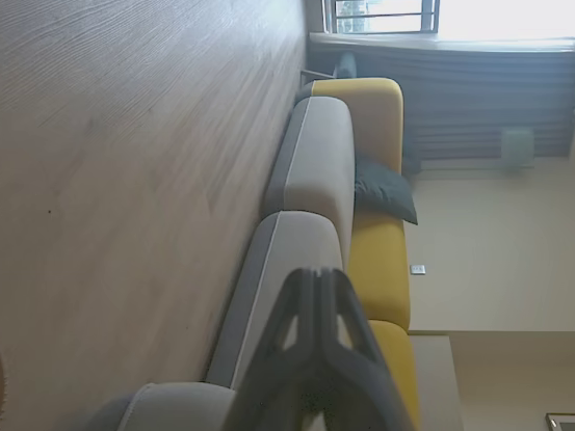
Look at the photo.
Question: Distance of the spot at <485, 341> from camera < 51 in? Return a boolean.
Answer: false

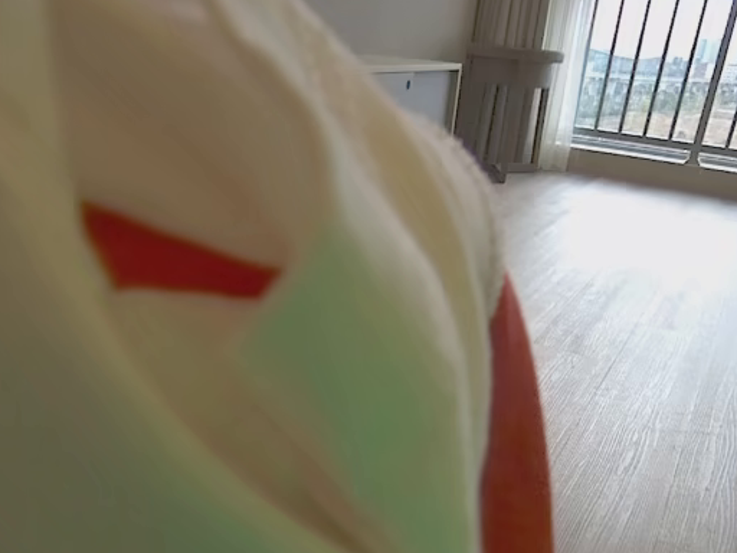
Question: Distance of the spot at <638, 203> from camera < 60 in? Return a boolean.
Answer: false

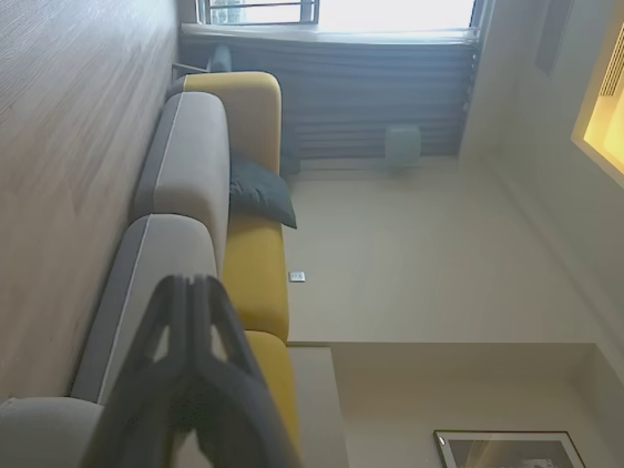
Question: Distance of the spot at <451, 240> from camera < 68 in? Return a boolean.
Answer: false

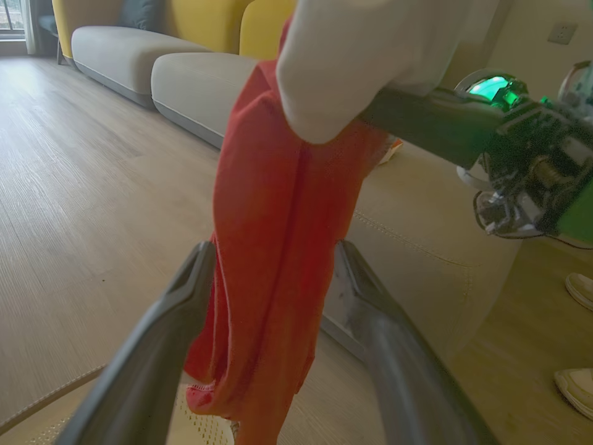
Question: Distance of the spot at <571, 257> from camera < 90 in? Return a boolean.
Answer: true

